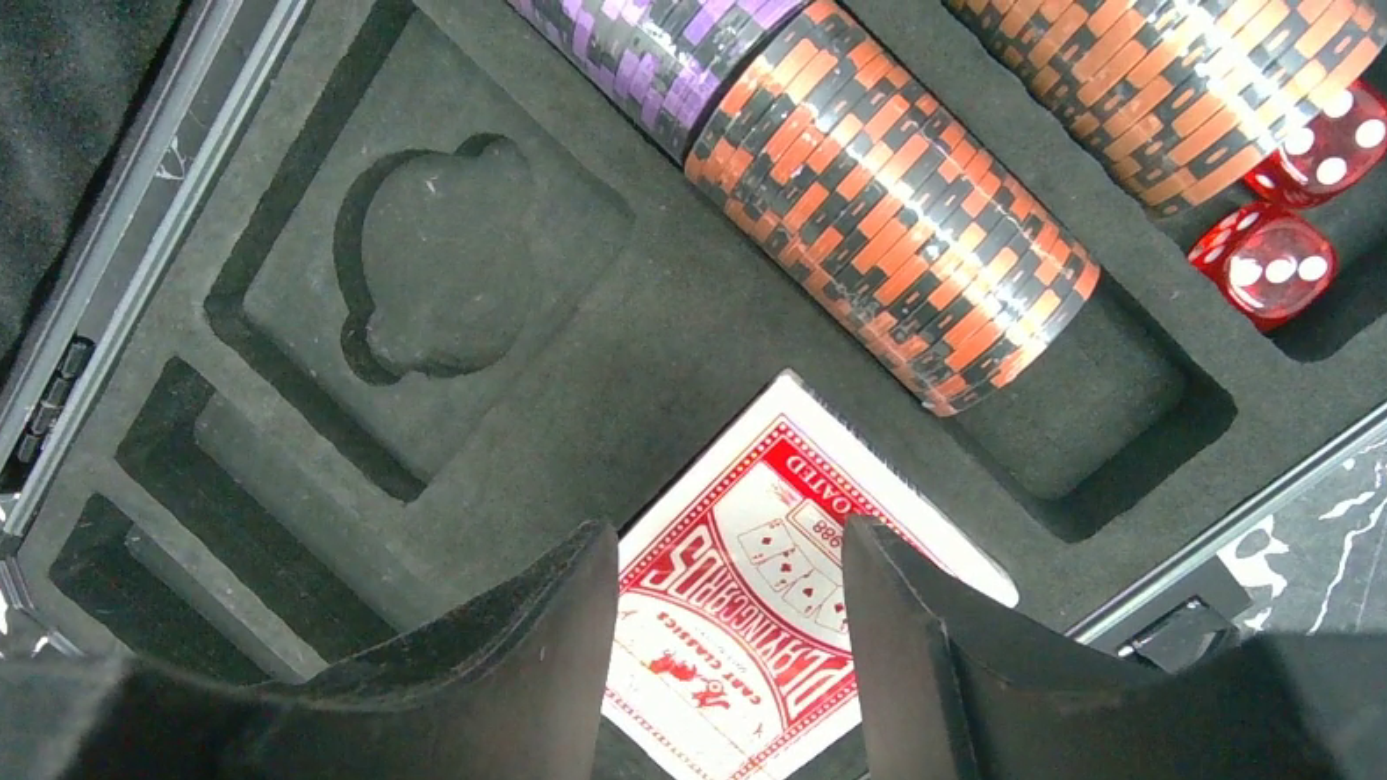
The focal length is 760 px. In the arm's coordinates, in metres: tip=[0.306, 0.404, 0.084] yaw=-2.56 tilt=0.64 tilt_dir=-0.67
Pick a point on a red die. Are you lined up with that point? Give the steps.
Red die: at (1331, 150)
Going straight down, the gripper lands at: (738, 514)
Error right in the image ≈ 0.101 m
Error up in the image ≈ 0.070 m
Image right, in the arm's axes = (cos(yaw), sin(yaw)) = (cos(-2.56), sin(-2.56)) = (-0.836, -0.549)
Image up, in the arm's axes = (-sin(yaw), cos(yaw)) = (0.549, -0.836)
Move = error right * image right + error up * image up = 0.101 * (-0.836, -0.549) + 0.070 * (0.549, -0.836) = (-0.046, -0.114) m
Target = tip + move = (0.306, 0.404) + (-0.046, -0.114) = (0.260, 0.290) m
Distance to move = sqrt((-0.046)^2 + (-0.114)^2) = 0.123 m
Lined up (within 0.02 m)? 0.123 >= 0.02, so no
